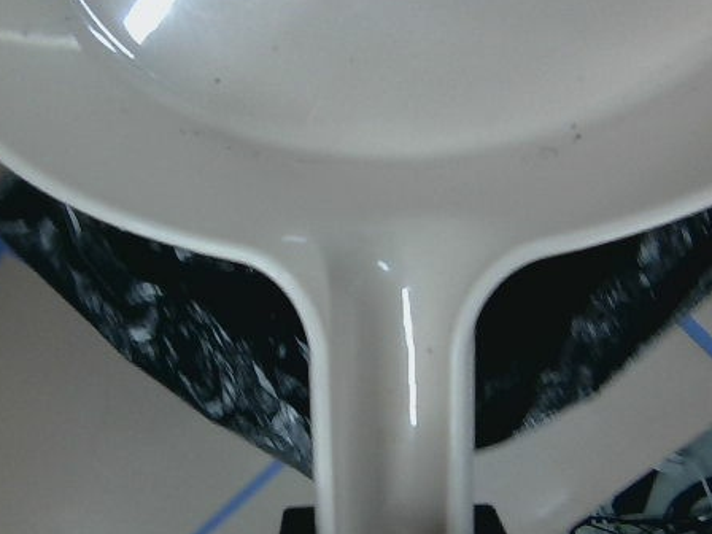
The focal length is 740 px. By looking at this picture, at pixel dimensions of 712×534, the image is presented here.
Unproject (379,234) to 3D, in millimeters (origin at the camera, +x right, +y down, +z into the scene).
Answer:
(5, -7, 164)

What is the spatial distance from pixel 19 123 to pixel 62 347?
32.8 centimetres

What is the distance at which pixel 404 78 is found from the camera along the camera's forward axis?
0.629 feet

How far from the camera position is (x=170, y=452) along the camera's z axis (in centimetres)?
50.3

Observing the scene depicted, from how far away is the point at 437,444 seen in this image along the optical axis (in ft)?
0.474

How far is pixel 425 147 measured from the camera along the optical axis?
0.629 feet

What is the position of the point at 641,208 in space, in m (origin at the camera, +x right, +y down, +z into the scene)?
(0.056, -0.011, 0.148)

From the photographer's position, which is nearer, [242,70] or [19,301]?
[242,70]

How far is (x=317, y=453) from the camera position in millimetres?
148

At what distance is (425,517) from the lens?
0.470 ft

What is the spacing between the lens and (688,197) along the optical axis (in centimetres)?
14.5

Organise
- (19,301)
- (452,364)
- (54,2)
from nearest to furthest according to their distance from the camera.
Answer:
(452,364), (54,2), (19,301)

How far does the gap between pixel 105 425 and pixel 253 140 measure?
0.358 m

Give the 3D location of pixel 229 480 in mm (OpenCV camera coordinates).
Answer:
(-89, 151, 516)

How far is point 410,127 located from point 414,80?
12 millimetres

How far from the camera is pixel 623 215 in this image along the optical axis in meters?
0.149

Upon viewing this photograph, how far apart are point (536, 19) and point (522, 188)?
0.152ft

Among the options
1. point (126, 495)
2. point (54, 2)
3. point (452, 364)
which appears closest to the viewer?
point (452, 364)

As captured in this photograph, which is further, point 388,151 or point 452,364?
point 388,151

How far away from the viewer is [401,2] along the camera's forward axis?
0.188m

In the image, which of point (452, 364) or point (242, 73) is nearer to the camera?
point (452, 364)

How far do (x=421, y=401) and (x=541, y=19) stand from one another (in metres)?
0.103

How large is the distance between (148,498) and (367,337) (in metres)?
0.433
